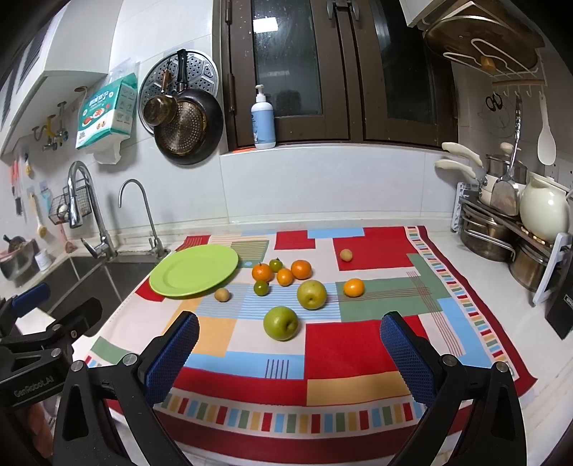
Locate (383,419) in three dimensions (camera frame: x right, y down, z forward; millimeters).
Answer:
(106, 195, 175)

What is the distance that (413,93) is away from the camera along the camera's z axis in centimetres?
49.1

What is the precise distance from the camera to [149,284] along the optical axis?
43.3 cm

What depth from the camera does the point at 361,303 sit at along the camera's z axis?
14.36 inches

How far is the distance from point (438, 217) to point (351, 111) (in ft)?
1.41

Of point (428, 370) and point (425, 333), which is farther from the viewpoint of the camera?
point (425, 333)

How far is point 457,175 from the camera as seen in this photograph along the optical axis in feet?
1.74

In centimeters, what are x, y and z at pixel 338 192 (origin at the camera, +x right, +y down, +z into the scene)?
(13.8, -15.3, 59.9)

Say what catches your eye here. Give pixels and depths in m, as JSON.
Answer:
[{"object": "green apple", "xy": [281, 323], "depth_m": 0.290}, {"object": "yellow-green apple", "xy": [312, 294], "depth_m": 0.344}]

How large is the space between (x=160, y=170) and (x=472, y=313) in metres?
0.88

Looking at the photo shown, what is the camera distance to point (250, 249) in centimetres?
57.9

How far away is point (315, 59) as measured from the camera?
486 millimetres

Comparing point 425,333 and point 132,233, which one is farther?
point 132,233

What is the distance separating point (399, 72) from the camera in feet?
1.52

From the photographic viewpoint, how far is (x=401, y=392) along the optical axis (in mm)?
201

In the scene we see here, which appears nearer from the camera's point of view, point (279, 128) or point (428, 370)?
point (428, 370)

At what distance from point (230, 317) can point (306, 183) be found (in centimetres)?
40.8

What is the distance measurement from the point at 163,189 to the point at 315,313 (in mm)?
606
